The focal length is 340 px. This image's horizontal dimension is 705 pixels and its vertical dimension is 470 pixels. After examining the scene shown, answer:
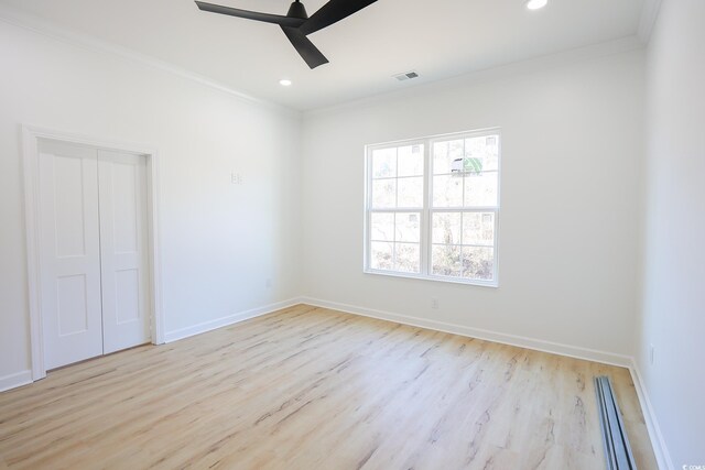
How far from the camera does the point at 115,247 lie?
11.1 ft

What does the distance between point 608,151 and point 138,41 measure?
14.4 ft

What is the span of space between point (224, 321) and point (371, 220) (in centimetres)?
232

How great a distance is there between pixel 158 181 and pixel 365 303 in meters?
2.92

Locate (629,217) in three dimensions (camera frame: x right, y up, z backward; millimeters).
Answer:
(2461, 157, -3055)

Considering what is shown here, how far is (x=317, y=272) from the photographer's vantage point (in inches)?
206

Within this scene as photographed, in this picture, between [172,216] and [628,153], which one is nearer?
[628,153]

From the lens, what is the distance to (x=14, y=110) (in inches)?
106

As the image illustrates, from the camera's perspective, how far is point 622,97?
3057 millimetres

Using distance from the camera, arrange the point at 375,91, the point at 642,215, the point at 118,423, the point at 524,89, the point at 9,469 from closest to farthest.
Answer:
the point at 9,469 < the point at 118,423 < the point at 642,215 < the point at 524,89 < the point at 375,91

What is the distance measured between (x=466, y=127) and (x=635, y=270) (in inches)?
83.6

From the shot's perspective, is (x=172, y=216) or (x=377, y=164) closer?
(x=172, y=216)

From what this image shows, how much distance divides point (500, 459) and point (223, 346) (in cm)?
278

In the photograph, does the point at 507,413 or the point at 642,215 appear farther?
the point at 642,215

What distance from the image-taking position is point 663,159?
2182 millimetres

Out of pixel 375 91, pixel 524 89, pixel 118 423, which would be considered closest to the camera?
pixel 118 423

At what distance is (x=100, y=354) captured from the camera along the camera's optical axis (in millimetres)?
3326

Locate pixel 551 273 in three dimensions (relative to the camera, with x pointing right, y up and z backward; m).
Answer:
(1.97, -0.38, -3.41)

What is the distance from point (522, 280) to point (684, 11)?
2.43m

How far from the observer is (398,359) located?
3.30 m

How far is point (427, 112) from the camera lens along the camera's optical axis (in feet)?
13.6

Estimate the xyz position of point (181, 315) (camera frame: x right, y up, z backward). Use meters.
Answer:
(-1.92, -0.90, -3.86)

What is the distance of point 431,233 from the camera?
13.9ft
